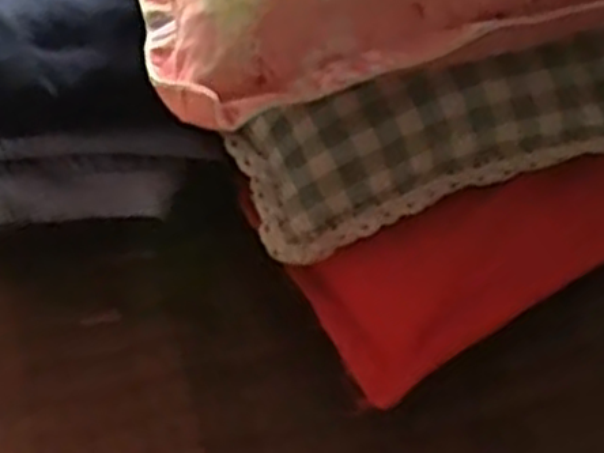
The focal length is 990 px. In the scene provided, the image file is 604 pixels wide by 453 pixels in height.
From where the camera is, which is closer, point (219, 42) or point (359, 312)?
point (219, 42)

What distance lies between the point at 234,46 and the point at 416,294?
260mm

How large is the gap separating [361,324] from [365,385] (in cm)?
4.5

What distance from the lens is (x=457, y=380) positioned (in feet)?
2.421

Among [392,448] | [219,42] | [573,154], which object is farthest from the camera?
[573,154]

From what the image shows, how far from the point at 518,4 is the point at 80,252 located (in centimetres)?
37.8

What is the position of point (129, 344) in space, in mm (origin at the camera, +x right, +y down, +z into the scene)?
(-130, 89, 756)

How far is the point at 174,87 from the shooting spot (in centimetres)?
59.6

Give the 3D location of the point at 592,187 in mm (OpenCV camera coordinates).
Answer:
(233, -32, 797)

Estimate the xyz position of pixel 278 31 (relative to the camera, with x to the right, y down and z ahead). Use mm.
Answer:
(-15, -119, 604)

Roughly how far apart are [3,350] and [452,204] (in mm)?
359

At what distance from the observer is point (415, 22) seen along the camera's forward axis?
0.629m

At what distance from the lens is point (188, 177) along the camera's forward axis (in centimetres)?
77.8

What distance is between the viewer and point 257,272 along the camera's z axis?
0.766 metres

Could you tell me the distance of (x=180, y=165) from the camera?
0.779 m

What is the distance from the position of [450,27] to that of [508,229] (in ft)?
0.651

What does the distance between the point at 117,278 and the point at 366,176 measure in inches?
8.28

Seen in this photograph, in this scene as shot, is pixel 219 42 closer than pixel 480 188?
Yes

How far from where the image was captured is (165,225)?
0.767 m

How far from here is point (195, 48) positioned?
1.993 ft

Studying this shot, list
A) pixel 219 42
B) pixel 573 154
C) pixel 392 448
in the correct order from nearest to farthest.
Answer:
pixel 219 42 < pixel 392 448 < pixel 573 154

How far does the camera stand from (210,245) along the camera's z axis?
30.38 inches
